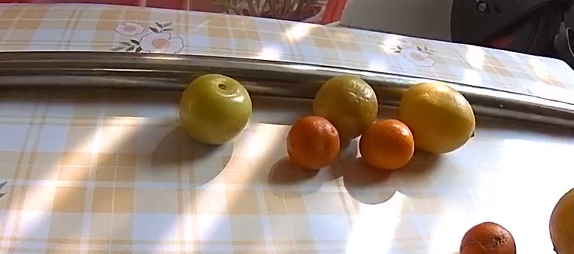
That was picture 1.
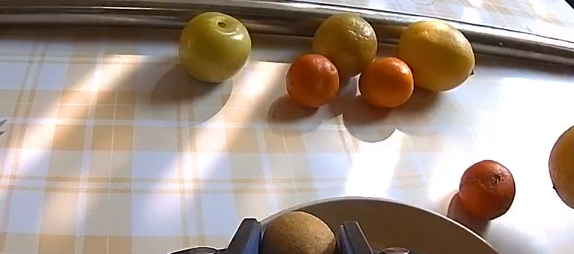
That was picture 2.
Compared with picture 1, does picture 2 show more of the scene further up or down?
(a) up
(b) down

b

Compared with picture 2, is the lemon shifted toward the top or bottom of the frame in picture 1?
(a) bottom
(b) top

a

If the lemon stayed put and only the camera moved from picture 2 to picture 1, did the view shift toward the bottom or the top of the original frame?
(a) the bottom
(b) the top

b

